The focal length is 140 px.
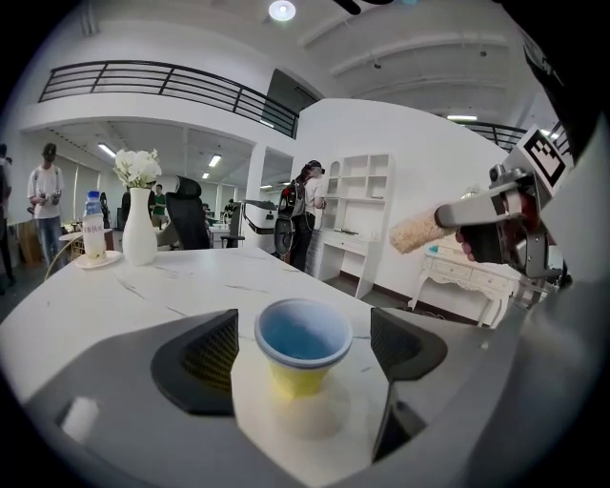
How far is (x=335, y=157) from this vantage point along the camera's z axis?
2.381 m

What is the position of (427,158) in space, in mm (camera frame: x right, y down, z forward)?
(1619, -1086, 1379)

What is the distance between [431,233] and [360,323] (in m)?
0.179

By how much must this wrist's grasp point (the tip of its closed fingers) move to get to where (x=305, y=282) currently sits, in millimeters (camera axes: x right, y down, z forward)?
(-4, 52, 246)

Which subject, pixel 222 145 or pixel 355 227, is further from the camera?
pixel 222 145

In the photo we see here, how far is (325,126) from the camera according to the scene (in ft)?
8.150

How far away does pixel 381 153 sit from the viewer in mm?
1590

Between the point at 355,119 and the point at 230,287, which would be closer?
the point at 230,287

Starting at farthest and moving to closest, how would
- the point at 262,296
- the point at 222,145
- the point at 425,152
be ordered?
the point at 222,145, the point at 425,152, the point at 262,296

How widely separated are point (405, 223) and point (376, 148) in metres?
2.445

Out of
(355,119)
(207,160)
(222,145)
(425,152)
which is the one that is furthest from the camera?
(207,160)

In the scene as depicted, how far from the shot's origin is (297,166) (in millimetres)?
3090

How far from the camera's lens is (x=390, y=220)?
1809 millimetres

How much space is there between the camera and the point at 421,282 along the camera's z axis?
1166mm

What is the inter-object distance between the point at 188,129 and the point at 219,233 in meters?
2.238

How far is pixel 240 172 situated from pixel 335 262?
448.7 cm

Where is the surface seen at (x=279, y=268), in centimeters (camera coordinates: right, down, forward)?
(-7.3, 8.2, 42.8)

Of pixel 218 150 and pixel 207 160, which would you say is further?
pixel 207 160

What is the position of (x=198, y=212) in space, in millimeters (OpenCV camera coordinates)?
(-949, -264, 1116)

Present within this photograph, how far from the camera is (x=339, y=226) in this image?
2.236 metres

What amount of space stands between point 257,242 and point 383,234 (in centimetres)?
177.7

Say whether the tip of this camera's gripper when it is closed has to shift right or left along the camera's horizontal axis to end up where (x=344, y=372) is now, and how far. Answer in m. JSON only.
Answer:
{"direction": "right", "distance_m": 0.039}

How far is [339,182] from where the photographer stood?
206.7cm

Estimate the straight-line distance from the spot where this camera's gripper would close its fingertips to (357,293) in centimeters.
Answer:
172.9

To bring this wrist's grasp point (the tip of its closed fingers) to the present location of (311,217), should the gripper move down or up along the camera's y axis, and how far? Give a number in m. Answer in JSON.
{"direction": "up", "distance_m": 0.334}

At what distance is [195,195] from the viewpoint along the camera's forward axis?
3.509 ft

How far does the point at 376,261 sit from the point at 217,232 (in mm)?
2735
